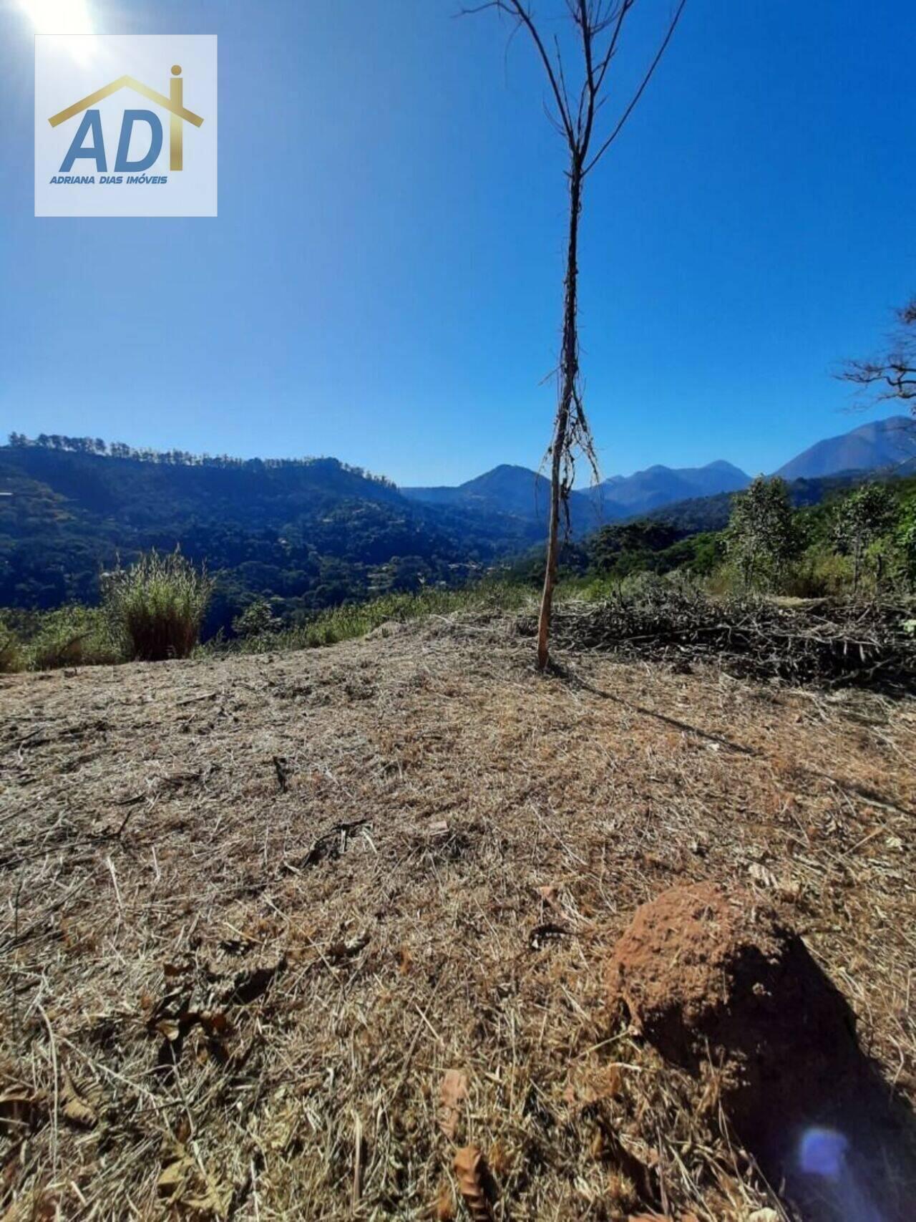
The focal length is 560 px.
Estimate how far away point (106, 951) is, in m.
2.10
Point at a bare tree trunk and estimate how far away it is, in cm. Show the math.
Position in the image: (563, 406)
Endpoints: (541, 670), (578, 157)
Span in the image = √((578 - 541)² + (670 - 157)²) = 514 px
Physical span ≈ 364.1 cm
Depth = focal length × physical span / span in the image = 560 × 364.1 / 514 = 396.7 cm
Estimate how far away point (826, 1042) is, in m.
1.78
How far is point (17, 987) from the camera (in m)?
2.00
